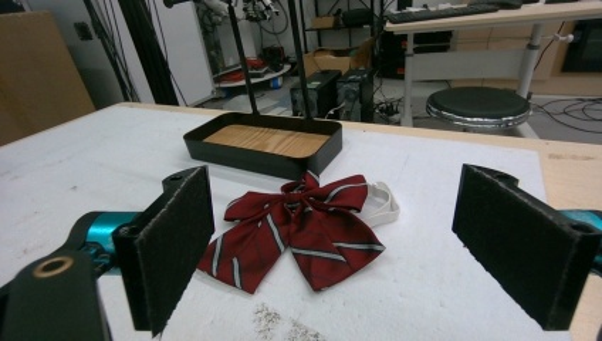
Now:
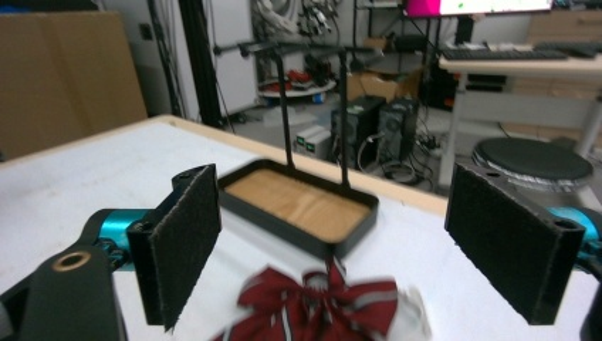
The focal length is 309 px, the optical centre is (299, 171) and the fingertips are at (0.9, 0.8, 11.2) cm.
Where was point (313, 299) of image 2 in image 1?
[293, 200]
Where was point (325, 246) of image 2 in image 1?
[298, 164]
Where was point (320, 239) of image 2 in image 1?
[291, 157]
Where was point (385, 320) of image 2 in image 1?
[359, 199]
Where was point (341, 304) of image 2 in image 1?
[318, 199]
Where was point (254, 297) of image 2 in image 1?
[240, 213]
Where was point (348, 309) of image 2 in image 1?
[325, 200]
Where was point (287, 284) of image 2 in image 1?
[268, 197]
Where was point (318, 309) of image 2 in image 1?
[298, 207]
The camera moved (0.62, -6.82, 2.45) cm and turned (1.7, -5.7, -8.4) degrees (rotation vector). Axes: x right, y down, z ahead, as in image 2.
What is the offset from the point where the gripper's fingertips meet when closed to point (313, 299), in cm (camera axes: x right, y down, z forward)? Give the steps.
Match in image 1: (293, 200)
Lens distortion: small
Corrected for the turn = (293, 200) rotated by (-1.7, 5.7, 8.4) degrees = (319, 210)
Shift in y = 210 - 299 = -89 px
Pixels from centre = 210 - 171 = 39 px
Depth = (focal length * move down - pixels from centre * move ahead) / shift = (309 * (-6.82) - 39 * 2.45) / (-89) = (-2107.38 - 95.55) / (-89) = -2202.93 / (-89) = 24.8 cm
Right of the camera = (x - centre x) * depth / focal length = (313 - 299) * 24.8 / 309 = 1.1 cm
Down from the camera = (y - centre y) * depth / focal length = (299 - 171) * 24.8 / 309 = 10.3 cm
From the fingertips = (right, down, depth) - fingertips = (1.1, 10.3, 24.8) - (0.9, 0.8, 11.2) = (0.2, 9.5, 13.6) cm
Between the fingers? no
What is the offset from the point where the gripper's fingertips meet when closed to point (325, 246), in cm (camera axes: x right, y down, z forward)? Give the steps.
Match in image 1: (298, 164)
Lens distortion: small
Corrected for the turn = (298, 164) rotated by (-1.7, 5.7, 8.4) degrees = (329, 175)
Shift in y = 175 - 246 = -71 px
Pixels from centre = 175 - 171 = 4 px
Depth = (focal length * move down - pixels from centre * move ahead) / shift = (309 * (-6.82) - 4 * 2.45) / (-71) = (-2107.38 - 9.8) / (-71) = -2117.18 / (-71) = 29.8 cm
Right of the camera = (x - centre x) * depth / focal length = (325 - 299) * 29.8 / 309 = 2.5 cm
Down from the camera = (y - centre y) * depth / focal length = (246 - 171) * 29.8 / 309 = 7.2 cm
From the fingertips = (right, down, depth) - fingertips = (2.5, 7.2, 29.8) - (0.9, 0.8, 11.2) = (1.6, 6.4, 18.6) cm
Between the fingers? no
